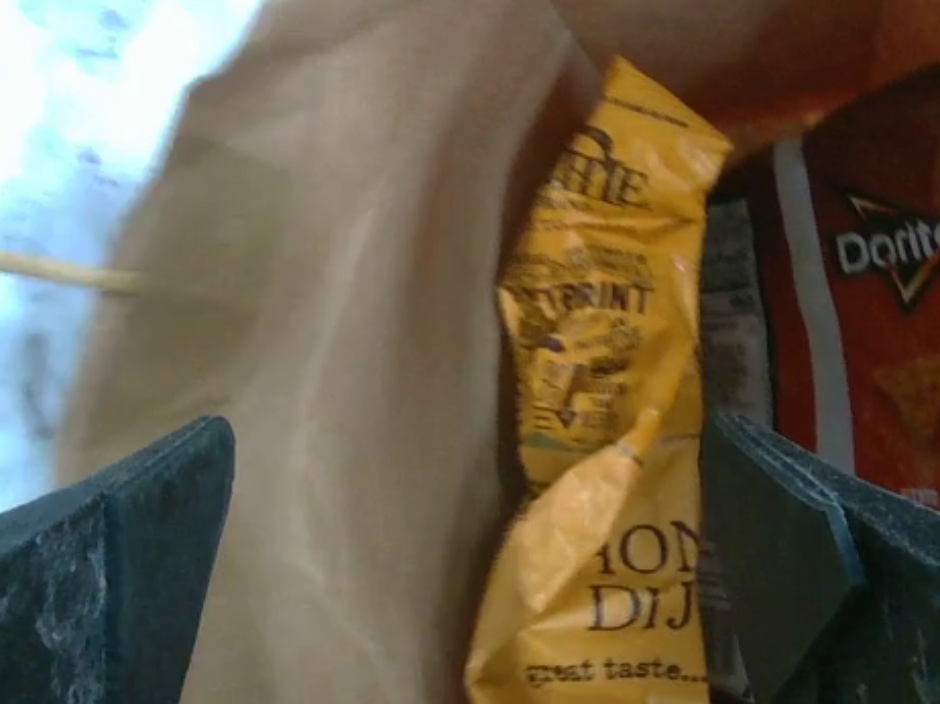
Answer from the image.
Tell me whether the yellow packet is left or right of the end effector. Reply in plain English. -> Easy: right.
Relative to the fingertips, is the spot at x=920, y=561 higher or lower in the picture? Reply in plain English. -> The spot at x=920, y=561 is lower in the picture.
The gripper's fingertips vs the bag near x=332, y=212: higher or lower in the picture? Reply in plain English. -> In the picture, the gripper's fingertips appear lower than the bag near x=332, y=212.
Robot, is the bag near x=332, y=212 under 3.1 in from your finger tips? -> No
